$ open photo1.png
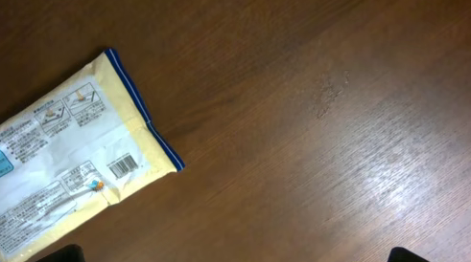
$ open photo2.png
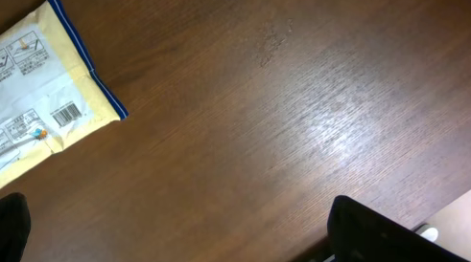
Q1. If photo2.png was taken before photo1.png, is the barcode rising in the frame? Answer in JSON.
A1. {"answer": "no"}

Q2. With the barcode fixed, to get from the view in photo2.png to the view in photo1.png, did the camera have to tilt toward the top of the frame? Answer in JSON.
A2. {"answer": "yes"}

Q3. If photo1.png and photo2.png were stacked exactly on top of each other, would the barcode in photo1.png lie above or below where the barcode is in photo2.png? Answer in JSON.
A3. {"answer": "below"}

